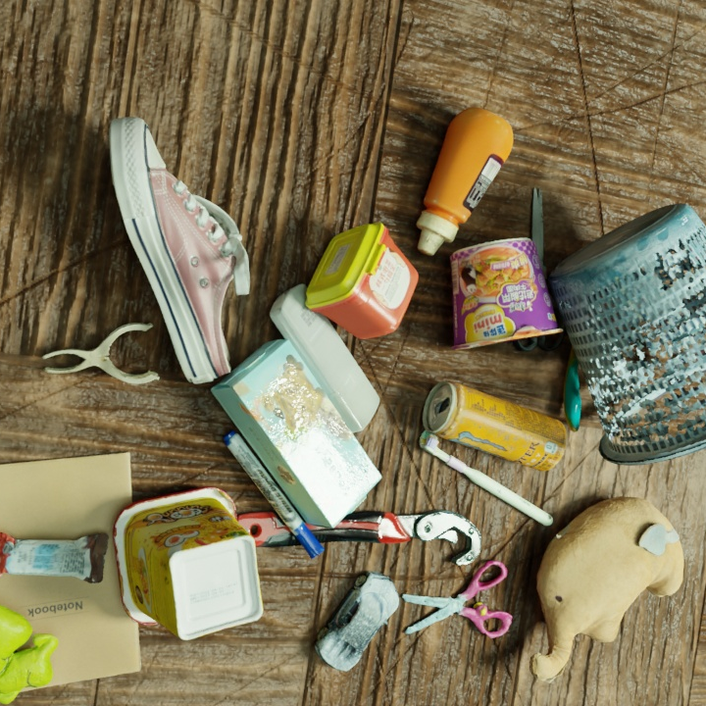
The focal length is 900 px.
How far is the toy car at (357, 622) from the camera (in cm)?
90.7
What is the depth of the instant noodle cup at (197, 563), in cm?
79.0
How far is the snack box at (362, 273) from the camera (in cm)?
85.2
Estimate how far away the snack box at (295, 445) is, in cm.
85.1
